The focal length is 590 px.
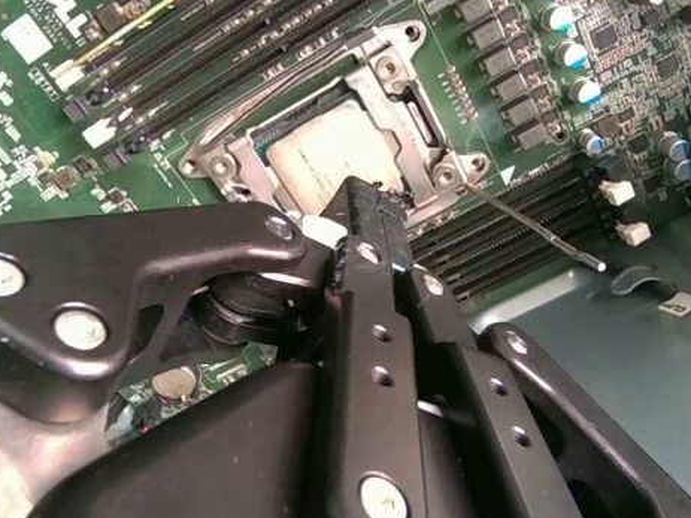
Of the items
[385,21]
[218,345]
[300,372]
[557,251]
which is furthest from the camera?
[557,251]

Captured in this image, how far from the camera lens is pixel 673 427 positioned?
0.182 m

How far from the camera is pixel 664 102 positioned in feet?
0.724

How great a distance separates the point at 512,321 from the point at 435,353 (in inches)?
6.22

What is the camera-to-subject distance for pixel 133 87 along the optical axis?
202mm

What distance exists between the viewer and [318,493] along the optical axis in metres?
0.066

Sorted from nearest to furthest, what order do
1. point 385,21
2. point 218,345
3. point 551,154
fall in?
point 218,345 → point 385,21 → point 551,154

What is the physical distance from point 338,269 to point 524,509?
5.6cm

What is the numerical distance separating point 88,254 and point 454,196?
0.172m

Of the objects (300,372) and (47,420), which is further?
(300,372)

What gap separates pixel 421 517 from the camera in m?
0.066

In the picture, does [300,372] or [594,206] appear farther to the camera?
[594,206]

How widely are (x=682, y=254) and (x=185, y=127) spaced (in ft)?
0.640

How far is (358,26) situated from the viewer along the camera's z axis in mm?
201

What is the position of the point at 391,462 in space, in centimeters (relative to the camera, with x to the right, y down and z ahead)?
(0.5, 2.4, 7.1)

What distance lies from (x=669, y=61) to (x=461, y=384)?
17.8 centimetres

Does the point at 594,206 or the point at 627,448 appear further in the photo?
the point at 594,206

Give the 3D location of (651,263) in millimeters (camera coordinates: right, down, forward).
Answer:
(120, 2, 235)

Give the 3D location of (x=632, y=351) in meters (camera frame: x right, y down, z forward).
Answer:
(0.101, 0.033, 0.212)

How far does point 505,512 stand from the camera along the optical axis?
0.075 meters

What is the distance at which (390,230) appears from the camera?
0.146m

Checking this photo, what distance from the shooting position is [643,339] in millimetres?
213

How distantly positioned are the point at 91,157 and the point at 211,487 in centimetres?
18.5
